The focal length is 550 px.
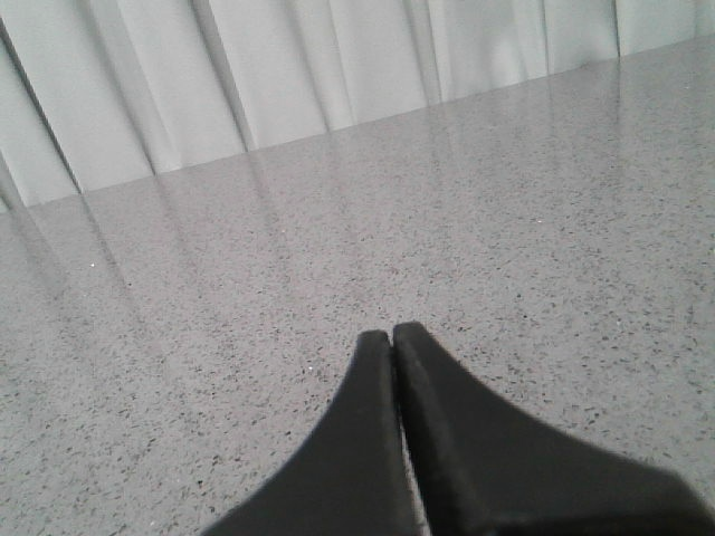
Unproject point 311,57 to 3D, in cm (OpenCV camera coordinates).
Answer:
(-4.0, -22.9, 67.6)

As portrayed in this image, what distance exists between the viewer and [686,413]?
0.21 metres

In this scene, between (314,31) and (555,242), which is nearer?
(555,242)

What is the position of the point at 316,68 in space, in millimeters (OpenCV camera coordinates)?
(-33, -217, 681)

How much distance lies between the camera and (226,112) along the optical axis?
0.69 metres

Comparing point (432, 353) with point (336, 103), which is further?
point (336, 103)

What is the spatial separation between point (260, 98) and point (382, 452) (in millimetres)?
658

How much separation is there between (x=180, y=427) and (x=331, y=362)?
79mm

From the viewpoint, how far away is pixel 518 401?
9.15 inches

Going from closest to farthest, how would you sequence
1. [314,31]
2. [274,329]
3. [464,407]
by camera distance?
[464,407], [274,329], [314,31]

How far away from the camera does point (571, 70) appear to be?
70.0 centimetres

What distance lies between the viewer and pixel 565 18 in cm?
67.9

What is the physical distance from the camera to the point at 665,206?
1.162ft

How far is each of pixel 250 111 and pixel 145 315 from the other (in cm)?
38.0

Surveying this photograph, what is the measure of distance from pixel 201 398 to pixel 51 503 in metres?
0.08

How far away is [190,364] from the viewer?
1.025 feet

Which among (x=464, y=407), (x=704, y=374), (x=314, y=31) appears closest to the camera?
(x=464, y=407)

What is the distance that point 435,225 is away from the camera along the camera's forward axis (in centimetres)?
40.2

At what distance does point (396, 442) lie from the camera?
7.1 centimetres

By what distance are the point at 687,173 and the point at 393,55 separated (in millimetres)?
387

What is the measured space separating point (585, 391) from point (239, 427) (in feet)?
0.50

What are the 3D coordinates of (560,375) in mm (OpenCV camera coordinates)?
(94, 57, 241)

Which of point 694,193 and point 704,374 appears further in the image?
point 694,193
